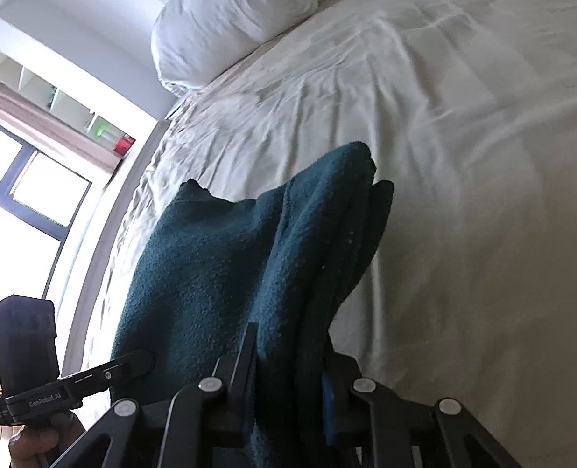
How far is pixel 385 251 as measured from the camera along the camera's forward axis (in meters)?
0.217

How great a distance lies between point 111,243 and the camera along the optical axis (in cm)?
141.2

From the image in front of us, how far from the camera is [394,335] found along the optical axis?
0.180 meters

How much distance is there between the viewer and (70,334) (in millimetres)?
1085

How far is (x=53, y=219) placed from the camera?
1.851m

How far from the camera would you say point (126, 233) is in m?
0.742

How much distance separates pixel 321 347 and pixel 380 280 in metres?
0.128

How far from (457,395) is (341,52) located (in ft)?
1.841

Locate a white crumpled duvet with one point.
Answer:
[233,9]

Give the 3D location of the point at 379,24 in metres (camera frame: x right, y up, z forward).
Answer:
(0.178, 0.417, 0.433)

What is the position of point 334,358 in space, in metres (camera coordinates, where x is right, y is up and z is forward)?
(0.016, -0.042, 0.091)

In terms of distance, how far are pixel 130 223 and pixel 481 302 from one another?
86.2cm

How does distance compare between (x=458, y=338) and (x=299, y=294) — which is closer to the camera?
(x=299, y=294)

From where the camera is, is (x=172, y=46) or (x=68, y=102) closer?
(x=172, y=46)

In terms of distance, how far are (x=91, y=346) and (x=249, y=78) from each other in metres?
0.862

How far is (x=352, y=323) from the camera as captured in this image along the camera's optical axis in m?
0.205

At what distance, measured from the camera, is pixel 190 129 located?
813 mm

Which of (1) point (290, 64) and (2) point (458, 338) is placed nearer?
(2) point (458, 338)

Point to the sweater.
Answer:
(237, 260)
